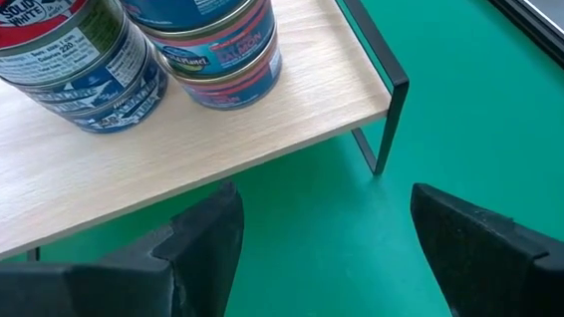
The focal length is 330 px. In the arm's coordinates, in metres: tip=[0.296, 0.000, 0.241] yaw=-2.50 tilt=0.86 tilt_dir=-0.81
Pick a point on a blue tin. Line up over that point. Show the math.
Blue tin: pixel (107, 121)
Where the gripper would land: (344, 273)
Gap right in the image ≈ -0.162 m
Gap up in the image ≈ 0.084 m
Image right, in the arm's axes = (cos(yaw), sin(yaw)) = (cos(-2.50), sin(-2.50)) = (-0.801, -0.598)
Image up, in the arm's axes = (-sin(yaw), cos(yaw)) = (0.598, -0.801)
Move = gap right * image right + gap up * image up = -0.162 * (-0.801, -0.598) + 0.084 * (0.598, -0.801) = (0.180, 0.030) m
New position = tip + move = (0.296, 0.000) + (0.180, 0.030) = (0.476, 0.030) m
Distance to move = sqrt(0.180^2 + 0.030^2) = 0.182 m
Lined up before the move (within 0.02 m)? 0.182 >= 0.02, so no
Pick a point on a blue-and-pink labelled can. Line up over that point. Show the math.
Blue-and-pink labelled can: pixel (226, 93)
Where the gripper would land: (344, 273)
Gap right in the image ≈ -0.072 m
Gap up in the image ≈ 0.097 m
Image right, in the arm's axes = (cos(yaw), sin(yaw)) = (cos(-2.50), sin(-2.50)) = (-0.801, -0.598)
Image up, in the arm's axes = (-sin(yaw), cos(yaw)) = (0.598, -0.801)
Move = gap right * image right + gap up * image up = -0.072 * (-0.801, -0.598) + 0.097 * (0.598, -0.801) = (0.116, -0.035) m
New position = tip + move = (0.296, 0.000) + (0.116, -0.035) = (0.412, -0.035) m
Distance to move = sqrt(0.116^2 + (-0.035)^2) = 0.121 m
Lined up before the move (within 0.02 m)? 0.121 >= 0.02, so no
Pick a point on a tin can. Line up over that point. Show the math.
Tin can: pixel (208, 51)
Where the gripper would land: (344, 273)
Gap right in the image ≈ -0.068 m
Gap up in the image ≈ 0.096 m
Image right, in the arm's axes = (cos(yaw), sin(yaw)) = (cos(-2.50), sin(-2.50)) = (-0.801, -0.598)
Image up, in the arm's axes = (-sin(yaw), cos(yaw)) = (0.598, -0.801)
Move = gap right * image right + gap up * image up = -0.068 * (-0.801, -0.598) + 0.096 * (0.598, -0.801) = (0.112, -0.036) m
New position = tip + move = (0.296, 0.000) + (0.112, -0.036) = (0.408, -0.036) m
Distance to move = sqrt(0.112^2 + (-0.036)^2) = 0.118 m
Lined up before the move (within 0.02 m)? 0.118 >= 0.02, so no
